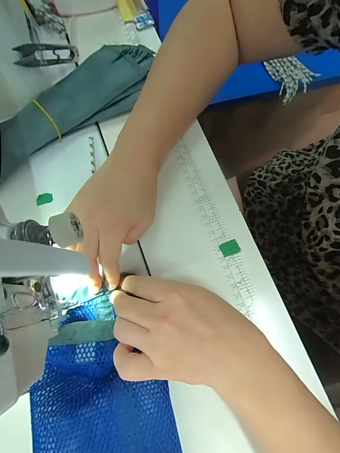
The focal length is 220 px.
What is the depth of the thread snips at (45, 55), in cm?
27.2
